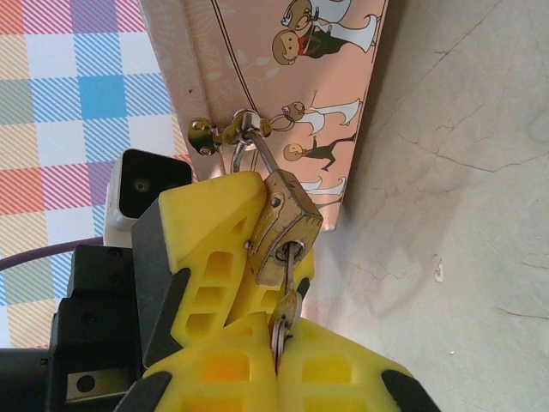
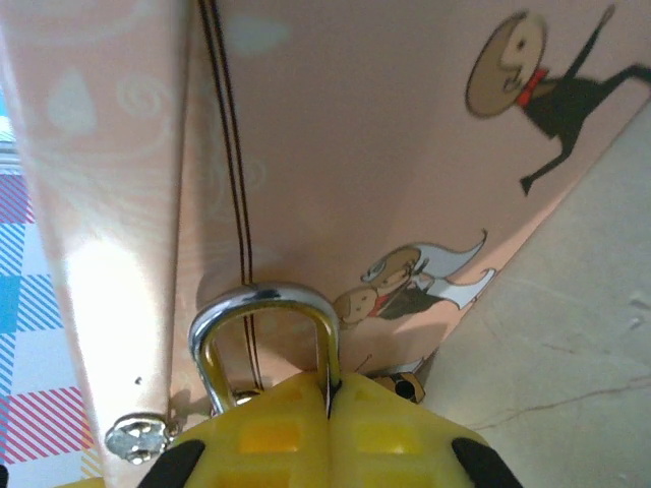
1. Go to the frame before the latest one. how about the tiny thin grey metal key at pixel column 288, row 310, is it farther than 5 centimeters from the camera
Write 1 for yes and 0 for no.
1
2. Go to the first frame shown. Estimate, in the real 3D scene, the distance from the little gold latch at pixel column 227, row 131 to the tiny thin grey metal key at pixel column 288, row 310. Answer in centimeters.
Roughly 9.4 centimeters in a straight line.
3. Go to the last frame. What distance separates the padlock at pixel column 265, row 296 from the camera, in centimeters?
Maybe 7.0 centimeters.
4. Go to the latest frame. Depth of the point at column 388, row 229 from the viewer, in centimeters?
Somewhere near 7.2 centimeters.
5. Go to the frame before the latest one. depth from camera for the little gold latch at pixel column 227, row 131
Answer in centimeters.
Close to 15.2 centimeters.
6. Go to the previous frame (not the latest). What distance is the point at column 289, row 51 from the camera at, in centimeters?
13.8 centimeters or so.
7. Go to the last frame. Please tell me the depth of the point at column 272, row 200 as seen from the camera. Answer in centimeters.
Somewhere near 6.1 centimeters.
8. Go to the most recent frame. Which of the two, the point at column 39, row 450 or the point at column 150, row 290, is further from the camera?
Probably the point at column 39, row 450.
